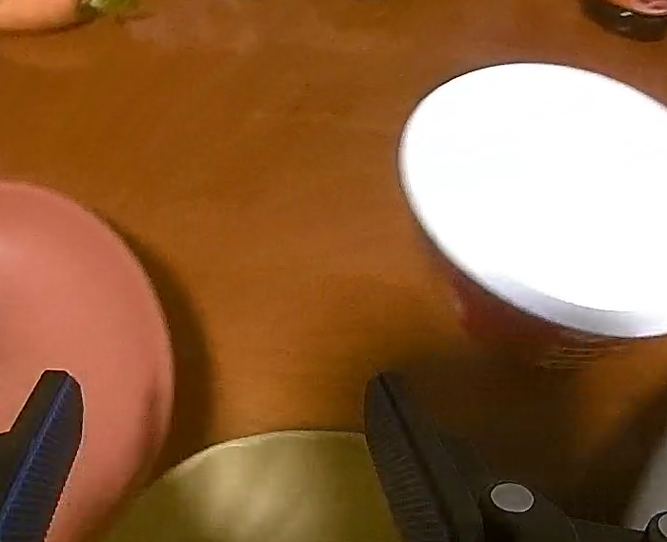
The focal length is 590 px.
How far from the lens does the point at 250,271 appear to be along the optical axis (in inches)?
8.04

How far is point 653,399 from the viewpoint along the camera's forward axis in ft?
0.568

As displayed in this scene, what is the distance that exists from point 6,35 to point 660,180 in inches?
14.72

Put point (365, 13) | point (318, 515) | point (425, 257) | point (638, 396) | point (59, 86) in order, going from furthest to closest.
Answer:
point (365, 13), point (59, 86), point (425, 257), point (638, 396), point (318, 515)

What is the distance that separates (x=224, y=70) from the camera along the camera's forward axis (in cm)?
28.2

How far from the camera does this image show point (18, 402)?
0.163 metres

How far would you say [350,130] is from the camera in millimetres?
251

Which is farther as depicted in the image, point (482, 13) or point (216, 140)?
point (482, 13)

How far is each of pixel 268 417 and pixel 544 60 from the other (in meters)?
0.236

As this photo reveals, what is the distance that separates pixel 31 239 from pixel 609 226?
0.637 ft

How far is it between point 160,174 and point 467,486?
19.0cm

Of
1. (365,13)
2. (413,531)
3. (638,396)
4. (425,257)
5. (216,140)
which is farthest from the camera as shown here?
(365,13)

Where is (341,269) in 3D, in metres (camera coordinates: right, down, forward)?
(0.003, -0.001, 0.205)

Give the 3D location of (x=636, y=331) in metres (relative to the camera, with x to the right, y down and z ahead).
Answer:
(0.074, 0.015, 0.128)

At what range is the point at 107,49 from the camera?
0.981 ft

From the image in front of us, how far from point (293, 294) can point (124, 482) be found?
8.9 centimetres

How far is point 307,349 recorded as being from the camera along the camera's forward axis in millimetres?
186

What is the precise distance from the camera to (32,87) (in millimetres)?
279

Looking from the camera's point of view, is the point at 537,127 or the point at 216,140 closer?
the point at 537,127

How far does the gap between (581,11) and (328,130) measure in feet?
0.680

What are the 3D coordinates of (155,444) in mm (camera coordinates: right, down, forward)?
(-43, 44, 138)

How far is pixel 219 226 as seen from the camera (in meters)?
0.218

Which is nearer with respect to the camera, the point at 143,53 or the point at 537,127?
the point at 537,127
